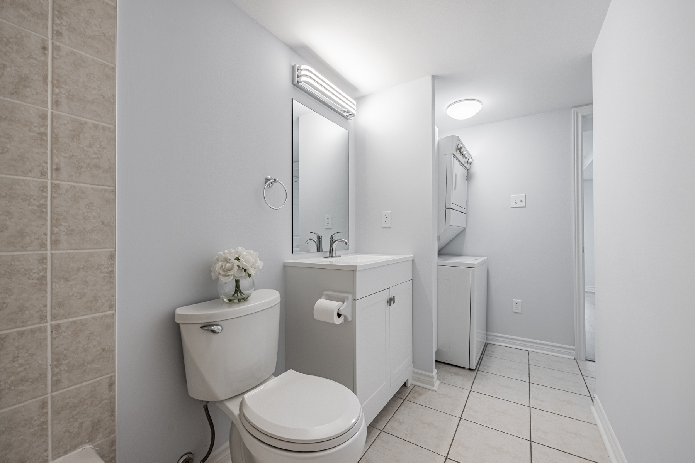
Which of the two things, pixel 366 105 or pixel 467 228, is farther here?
pixel 467 228

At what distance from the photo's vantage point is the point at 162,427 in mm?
1122

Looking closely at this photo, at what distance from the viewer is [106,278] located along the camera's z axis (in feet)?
3.09

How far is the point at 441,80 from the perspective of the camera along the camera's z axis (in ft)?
6.96

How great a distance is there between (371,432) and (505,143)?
264 cm

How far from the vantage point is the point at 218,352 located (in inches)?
42.7

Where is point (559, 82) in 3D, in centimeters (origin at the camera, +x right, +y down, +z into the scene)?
(152, -107, 211)

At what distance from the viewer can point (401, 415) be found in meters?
1.70

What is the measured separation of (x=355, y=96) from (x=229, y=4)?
1125 millimetres

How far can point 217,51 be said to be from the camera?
1.35 meters

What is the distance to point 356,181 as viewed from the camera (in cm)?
233

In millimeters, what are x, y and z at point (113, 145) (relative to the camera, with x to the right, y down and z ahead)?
(-765, -282, 960)

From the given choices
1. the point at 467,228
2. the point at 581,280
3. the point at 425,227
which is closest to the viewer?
the point at 425,227

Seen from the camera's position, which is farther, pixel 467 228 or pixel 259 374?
pixel 467 228

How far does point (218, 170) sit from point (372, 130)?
131 centimetres

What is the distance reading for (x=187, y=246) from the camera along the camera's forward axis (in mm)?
1213

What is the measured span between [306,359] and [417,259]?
3.24 ft

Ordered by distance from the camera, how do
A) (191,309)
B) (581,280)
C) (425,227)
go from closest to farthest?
1. (191,309)
2. (425,227)
3. (581,280)

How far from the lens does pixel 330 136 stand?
206 centimetres

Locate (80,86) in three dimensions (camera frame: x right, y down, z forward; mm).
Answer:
(-805, -439, 886)

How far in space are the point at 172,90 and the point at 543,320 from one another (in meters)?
3.11

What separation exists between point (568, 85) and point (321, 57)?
1.80m

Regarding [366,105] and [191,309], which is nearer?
[191,309]
